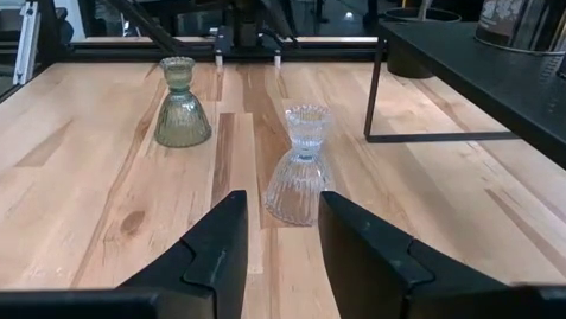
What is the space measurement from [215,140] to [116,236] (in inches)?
7.08

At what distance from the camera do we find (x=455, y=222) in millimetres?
355

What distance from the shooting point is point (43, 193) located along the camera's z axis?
353mm

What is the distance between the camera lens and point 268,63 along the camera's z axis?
72.5 centimetres

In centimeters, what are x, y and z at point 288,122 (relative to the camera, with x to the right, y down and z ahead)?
(0.4, -3.1, 32.6)

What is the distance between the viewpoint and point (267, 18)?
16.87 inches

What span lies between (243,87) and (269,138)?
173 mm

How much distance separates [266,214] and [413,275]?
29.2 cm

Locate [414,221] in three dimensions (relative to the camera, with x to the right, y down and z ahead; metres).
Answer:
(0.115, 0.054, 0.354)

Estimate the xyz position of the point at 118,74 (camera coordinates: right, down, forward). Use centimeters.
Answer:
(-28.9, -15.0, 64.5)

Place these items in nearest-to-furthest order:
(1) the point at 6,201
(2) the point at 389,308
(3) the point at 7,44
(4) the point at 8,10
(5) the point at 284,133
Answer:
1. (2) the point at 389,308
2. (1) the point at 6,201
3. (5) the point at 284,133
4. (3) the point at 7,44
5. (4) the point at 8,10

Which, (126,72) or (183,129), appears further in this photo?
(126,72)

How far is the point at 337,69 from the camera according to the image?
703 millimetres

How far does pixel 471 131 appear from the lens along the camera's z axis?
0.510 meters

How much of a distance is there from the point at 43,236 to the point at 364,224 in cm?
31.6

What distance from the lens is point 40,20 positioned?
0.640 metres

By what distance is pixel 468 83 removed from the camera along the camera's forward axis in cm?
27.0

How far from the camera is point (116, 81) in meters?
0.617

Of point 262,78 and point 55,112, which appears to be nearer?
point 55,112

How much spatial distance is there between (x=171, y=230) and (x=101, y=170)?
129mm

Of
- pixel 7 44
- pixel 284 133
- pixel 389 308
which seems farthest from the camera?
pixel 7 44

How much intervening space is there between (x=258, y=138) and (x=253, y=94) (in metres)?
0.141

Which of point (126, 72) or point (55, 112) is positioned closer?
point (55, 112)
